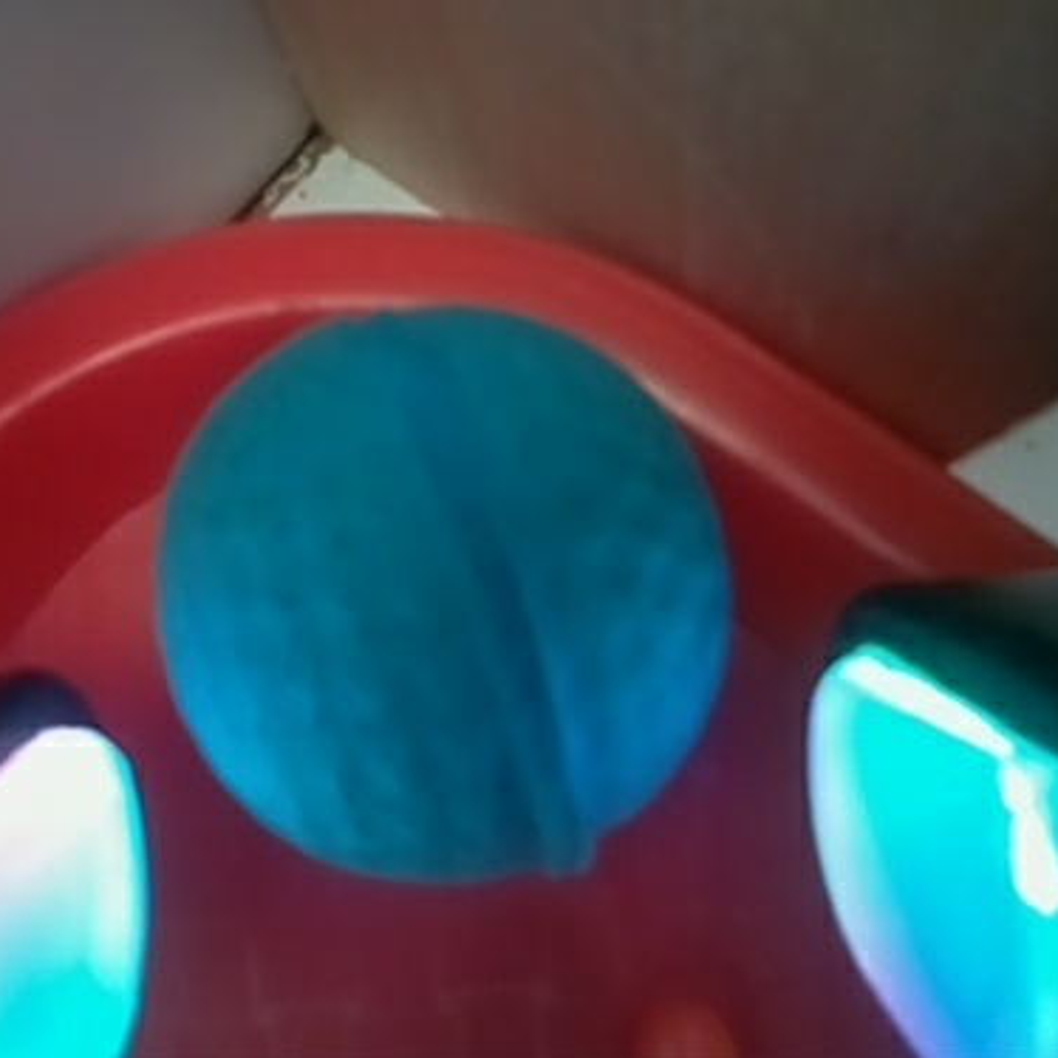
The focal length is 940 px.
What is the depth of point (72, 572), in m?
0.092
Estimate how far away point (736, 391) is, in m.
0.074
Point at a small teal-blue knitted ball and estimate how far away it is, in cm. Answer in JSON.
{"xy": [445, 575], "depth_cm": 4.9}
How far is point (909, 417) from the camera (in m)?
0.070
